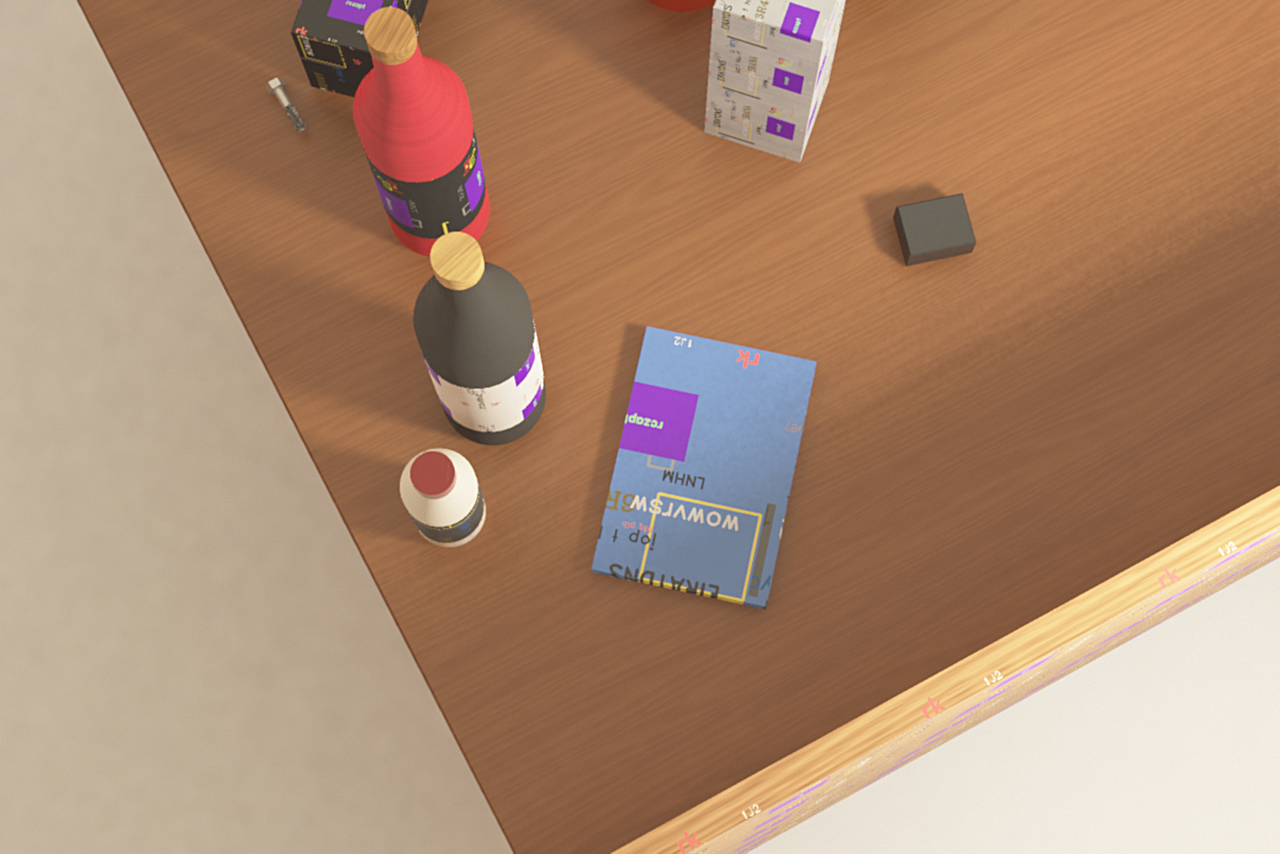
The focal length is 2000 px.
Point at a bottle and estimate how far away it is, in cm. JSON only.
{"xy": [443, 497], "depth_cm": 133.3}
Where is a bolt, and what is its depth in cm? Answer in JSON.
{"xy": [286, 103], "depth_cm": 150.7}
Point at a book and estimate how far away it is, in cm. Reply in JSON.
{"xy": [704, 468], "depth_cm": 143.3}
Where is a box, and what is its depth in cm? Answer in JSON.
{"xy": [770, 71], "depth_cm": 137.3}
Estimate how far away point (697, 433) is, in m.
1.439
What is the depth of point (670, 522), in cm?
142.3
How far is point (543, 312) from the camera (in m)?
1.475
